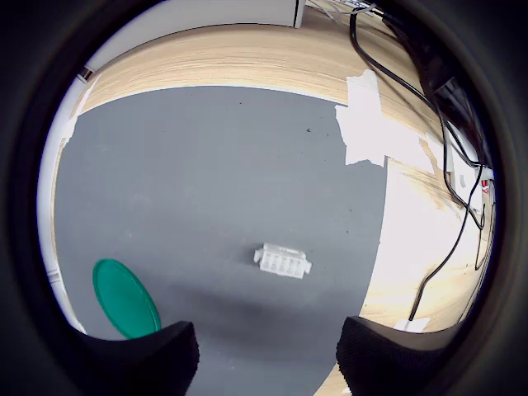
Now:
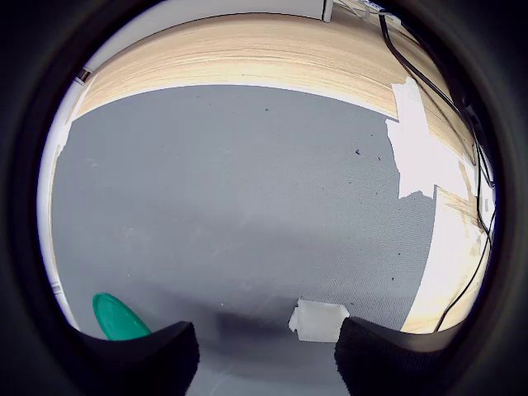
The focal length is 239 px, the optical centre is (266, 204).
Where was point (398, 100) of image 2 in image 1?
[350, 89]
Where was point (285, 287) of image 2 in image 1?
[254, 233]
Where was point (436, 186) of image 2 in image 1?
[387, 156]
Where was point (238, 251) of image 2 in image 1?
[218, 204]
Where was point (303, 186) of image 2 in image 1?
[265, 156]
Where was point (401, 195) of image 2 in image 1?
[348, 162]
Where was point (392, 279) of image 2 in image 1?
[347, 232]
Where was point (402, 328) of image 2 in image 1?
[369, 288]
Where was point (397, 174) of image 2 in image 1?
[343, 146]
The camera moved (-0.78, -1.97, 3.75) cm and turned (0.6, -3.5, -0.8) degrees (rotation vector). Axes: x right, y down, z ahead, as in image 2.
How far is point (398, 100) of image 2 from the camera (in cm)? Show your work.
Match in image 1: (350, 89)
Lens distortion: too large to triangulate
Estimated depth ~ 10.2 cm
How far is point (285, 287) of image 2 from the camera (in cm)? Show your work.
Match in image 1: (254, 233)
Lens distortion: too large to triangulate
Estimated depth ~ 10.2 cm
